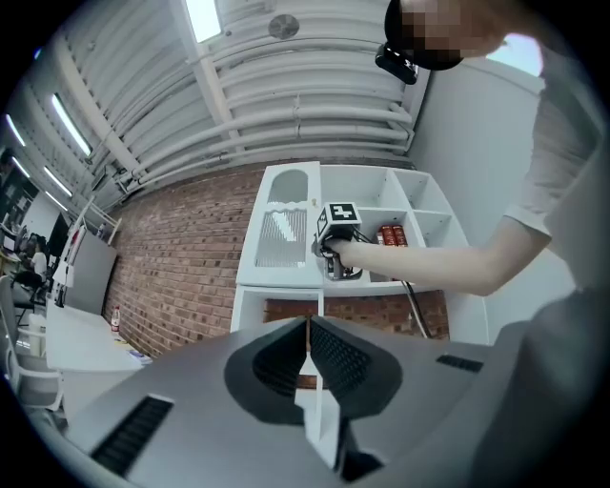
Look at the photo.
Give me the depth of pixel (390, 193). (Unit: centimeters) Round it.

I'd estimate 70 cm.

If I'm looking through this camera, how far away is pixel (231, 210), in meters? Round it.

It's about 1.05 m away.

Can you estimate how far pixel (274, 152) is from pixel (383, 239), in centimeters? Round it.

~129 cm

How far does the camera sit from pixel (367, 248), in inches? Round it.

Maybe 10 in.

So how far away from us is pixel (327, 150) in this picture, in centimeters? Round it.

I'd estimate 124 cm.

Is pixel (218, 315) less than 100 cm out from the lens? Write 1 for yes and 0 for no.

1

